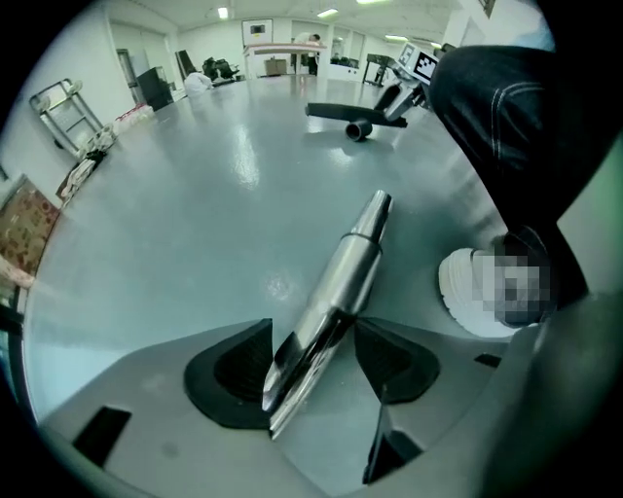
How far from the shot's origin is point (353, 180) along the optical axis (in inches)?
8.60

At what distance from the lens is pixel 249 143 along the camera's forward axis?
0.824 ft

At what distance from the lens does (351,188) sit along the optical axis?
21.1 cm

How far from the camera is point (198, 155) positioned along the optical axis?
23.2 cm

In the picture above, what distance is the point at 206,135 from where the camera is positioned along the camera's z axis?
275mm

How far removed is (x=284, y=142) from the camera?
10.08 inches

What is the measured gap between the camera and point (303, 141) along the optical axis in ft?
0.852

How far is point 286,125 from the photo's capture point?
0.294 m

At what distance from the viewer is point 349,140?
275 mm
